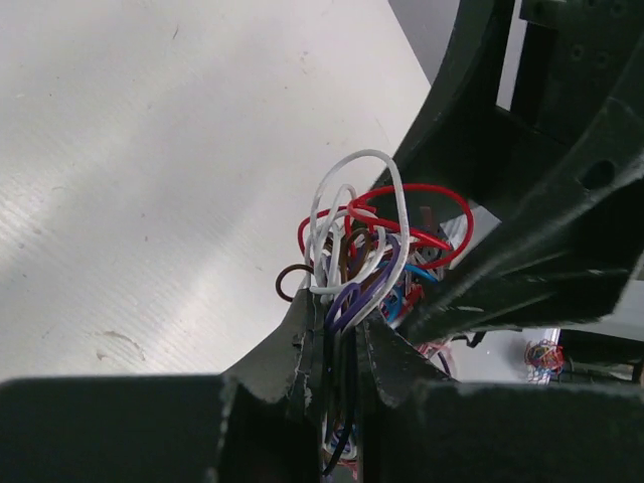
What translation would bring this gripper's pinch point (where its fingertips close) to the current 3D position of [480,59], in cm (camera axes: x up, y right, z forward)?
(9.0, 5.3, 1.3)

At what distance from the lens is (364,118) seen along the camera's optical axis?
49.9 cm

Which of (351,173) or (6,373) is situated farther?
(351,173)

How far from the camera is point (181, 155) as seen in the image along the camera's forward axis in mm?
347

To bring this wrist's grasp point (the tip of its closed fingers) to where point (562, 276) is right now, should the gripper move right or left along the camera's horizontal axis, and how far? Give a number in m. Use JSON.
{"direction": "right", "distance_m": 0.076}

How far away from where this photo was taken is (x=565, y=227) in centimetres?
13.3

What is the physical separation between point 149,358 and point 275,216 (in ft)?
0.527

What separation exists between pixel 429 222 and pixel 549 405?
17.2 cm

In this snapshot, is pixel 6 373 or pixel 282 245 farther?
pixel 282 245

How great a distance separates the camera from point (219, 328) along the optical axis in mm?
365

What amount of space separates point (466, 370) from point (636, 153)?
0.608 m

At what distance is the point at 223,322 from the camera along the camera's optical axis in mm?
368

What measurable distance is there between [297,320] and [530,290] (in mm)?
94

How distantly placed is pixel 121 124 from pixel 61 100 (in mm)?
38

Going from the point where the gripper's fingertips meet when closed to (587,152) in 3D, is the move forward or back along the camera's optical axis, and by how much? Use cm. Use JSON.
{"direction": "back", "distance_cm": 2.8}

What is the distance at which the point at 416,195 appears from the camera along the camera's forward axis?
188mm

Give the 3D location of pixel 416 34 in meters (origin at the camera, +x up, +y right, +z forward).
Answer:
(0.289, 0.132, 0.598)

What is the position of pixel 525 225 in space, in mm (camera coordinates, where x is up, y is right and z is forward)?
(5, 64, 131)

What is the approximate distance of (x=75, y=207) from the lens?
296 millimetres

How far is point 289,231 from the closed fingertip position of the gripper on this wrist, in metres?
0.273

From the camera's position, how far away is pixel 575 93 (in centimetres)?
14.8

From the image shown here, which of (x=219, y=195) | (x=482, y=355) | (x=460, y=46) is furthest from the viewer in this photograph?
(x=482, y=355)

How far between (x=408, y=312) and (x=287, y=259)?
270 millimetres

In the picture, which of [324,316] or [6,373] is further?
[6,373]

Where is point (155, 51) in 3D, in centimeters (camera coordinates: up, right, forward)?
(14.4, -12.6, 33.4)

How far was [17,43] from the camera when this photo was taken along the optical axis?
10.86 inches

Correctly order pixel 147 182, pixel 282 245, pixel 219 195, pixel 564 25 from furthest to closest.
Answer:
1. pixel 282 245
2. pixel 219 195
3. pixel 147 182
4. pixel 564 25
